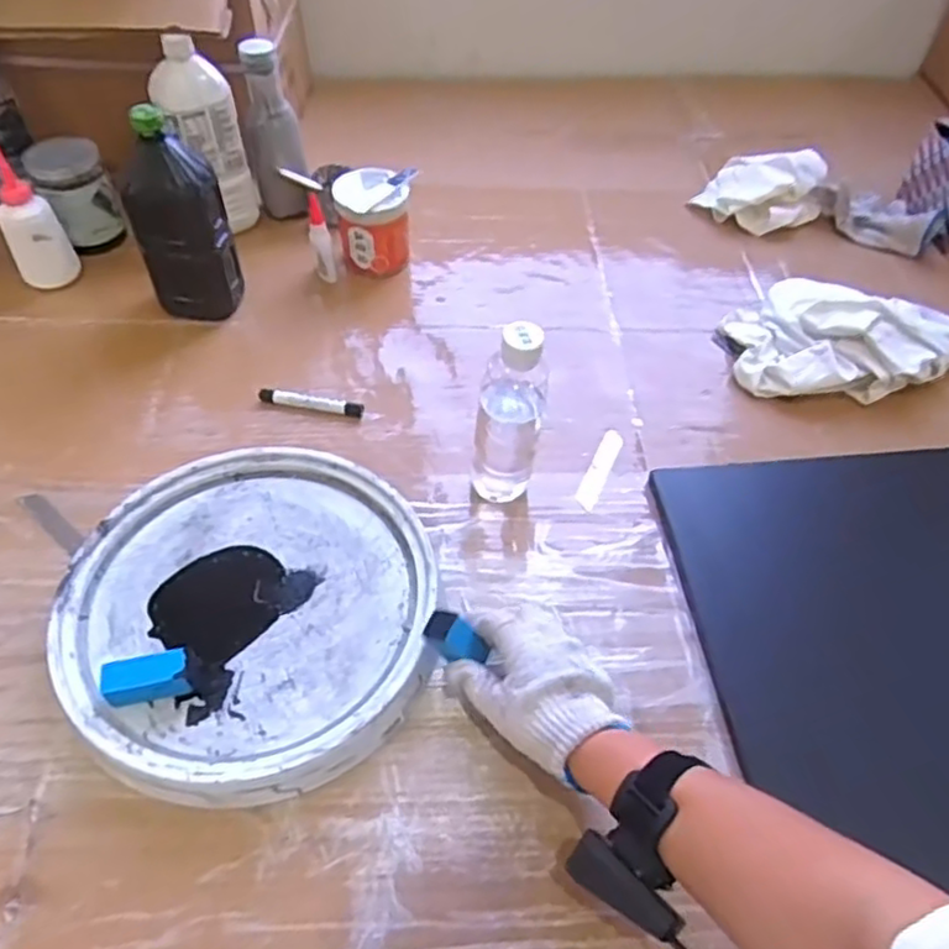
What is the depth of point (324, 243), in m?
0.881
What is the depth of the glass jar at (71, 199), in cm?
92.7
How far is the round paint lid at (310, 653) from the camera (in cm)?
62.6
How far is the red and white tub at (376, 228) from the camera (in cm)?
91.8
